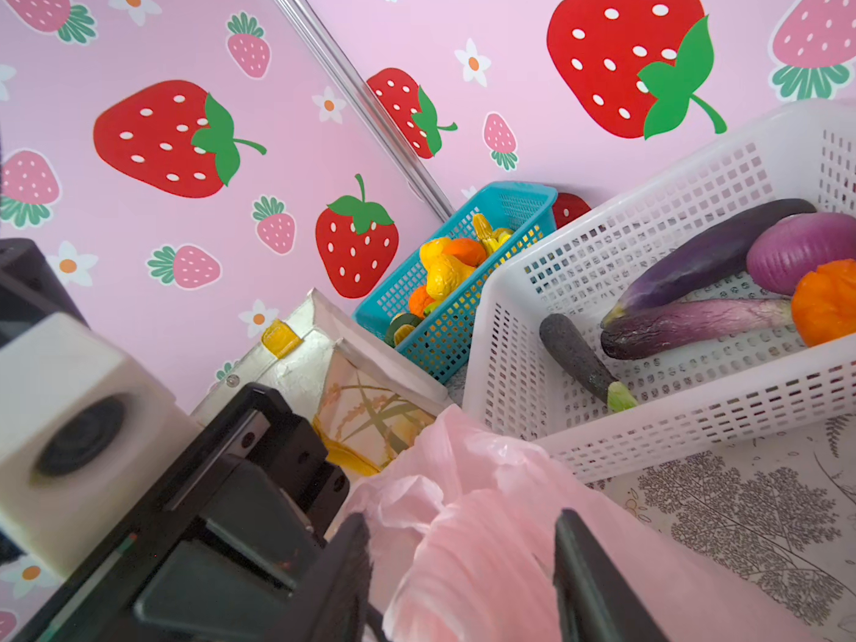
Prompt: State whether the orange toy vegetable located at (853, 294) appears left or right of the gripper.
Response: right

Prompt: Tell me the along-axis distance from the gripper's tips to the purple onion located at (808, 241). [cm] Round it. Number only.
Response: 22

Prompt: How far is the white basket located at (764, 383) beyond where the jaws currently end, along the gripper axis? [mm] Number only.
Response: 112

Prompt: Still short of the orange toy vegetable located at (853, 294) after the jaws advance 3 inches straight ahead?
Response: yes

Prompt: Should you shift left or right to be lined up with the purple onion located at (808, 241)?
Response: right

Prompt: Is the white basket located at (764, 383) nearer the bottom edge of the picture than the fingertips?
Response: no

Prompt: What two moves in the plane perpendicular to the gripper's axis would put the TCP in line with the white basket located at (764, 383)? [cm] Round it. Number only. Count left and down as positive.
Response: (-16, 5)

